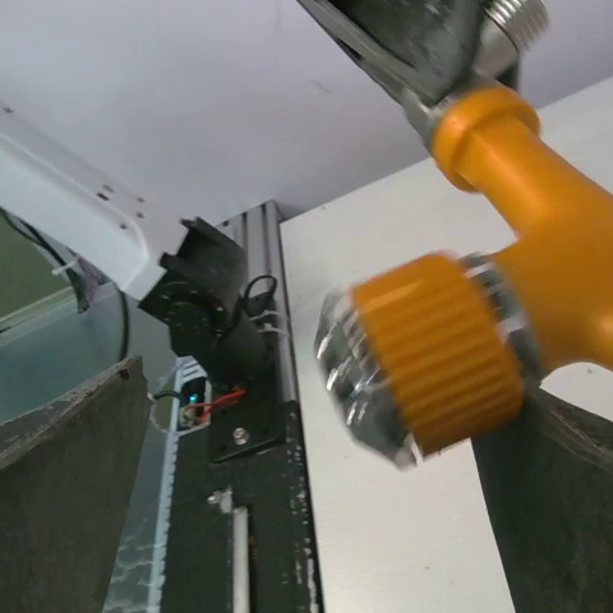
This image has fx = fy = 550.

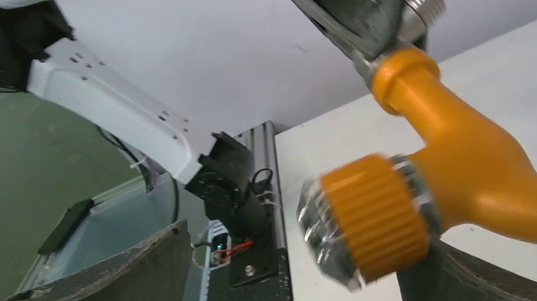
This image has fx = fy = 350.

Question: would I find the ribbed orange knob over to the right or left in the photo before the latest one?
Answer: right

